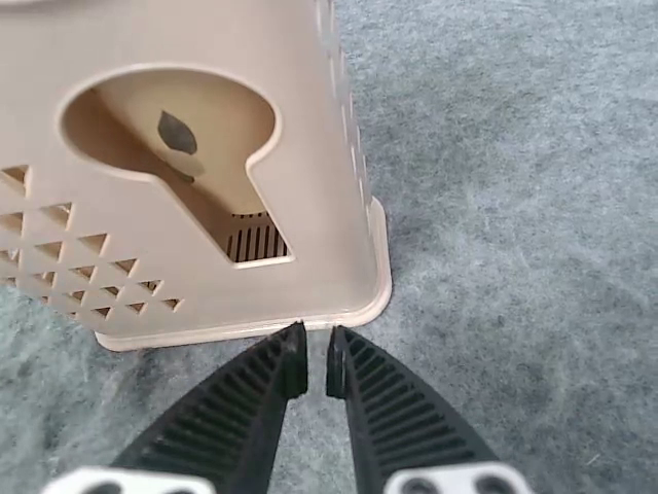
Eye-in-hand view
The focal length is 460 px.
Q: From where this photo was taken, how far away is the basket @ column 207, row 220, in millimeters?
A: 154mm
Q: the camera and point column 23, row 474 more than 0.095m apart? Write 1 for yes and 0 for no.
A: 1
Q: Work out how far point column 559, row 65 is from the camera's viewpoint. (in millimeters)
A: 248mm
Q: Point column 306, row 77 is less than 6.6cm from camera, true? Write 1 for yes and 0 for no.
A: 0
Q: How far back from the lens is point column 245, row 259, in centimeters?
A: 16.5cm
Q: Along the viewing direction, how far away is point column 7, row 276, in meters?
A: 0.159m
